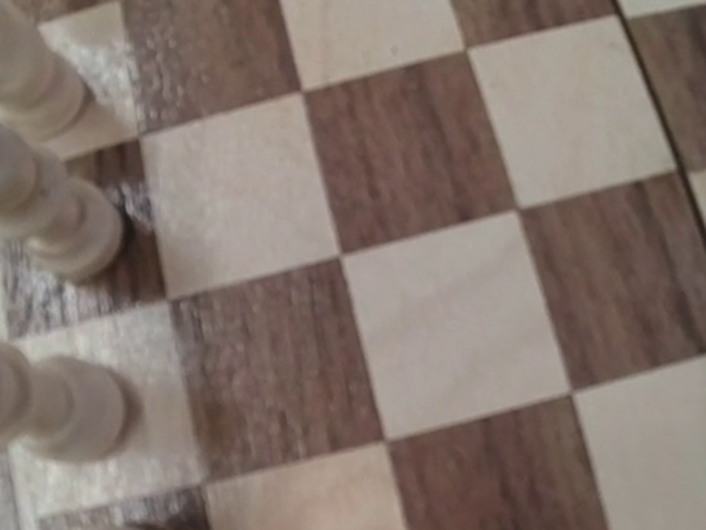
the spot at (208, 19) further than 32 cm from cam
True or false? false
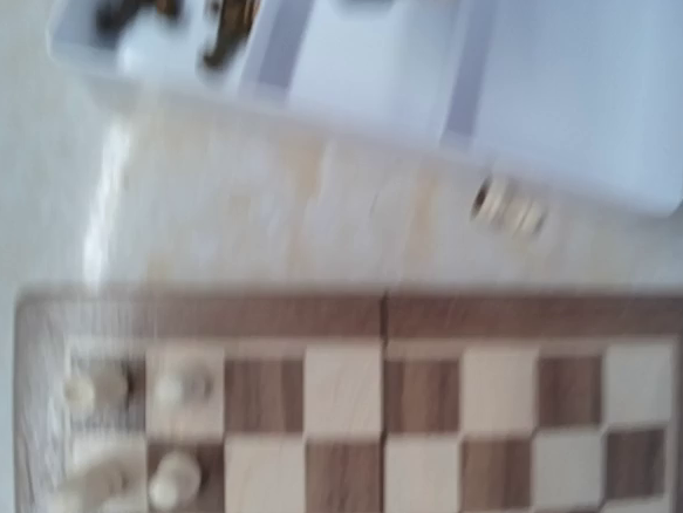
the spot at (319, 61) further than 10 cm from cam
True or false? true
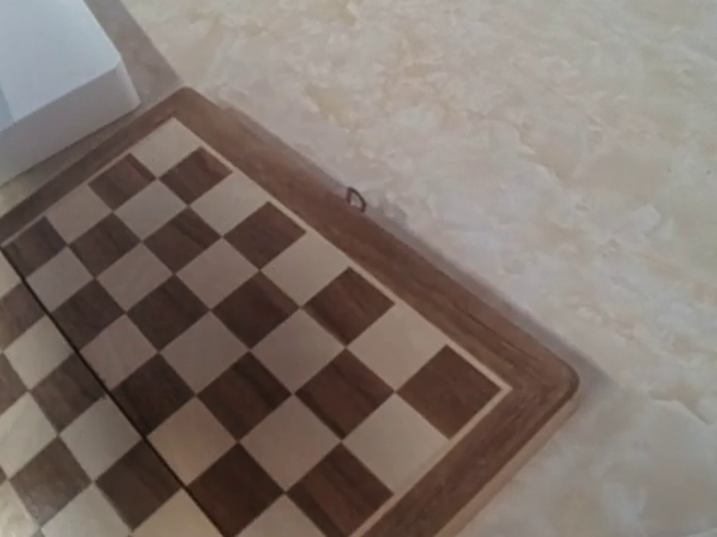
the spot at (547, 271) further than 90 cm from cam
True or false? false
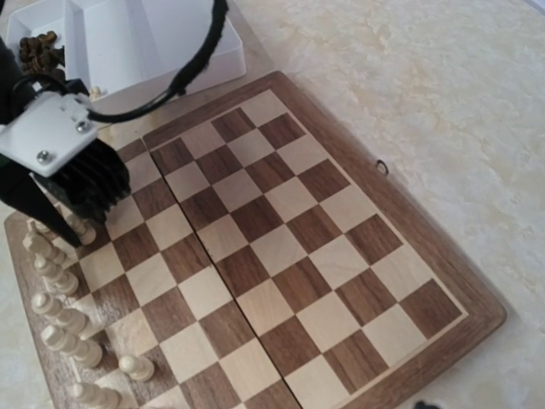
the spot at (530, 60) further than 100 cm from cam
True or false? false
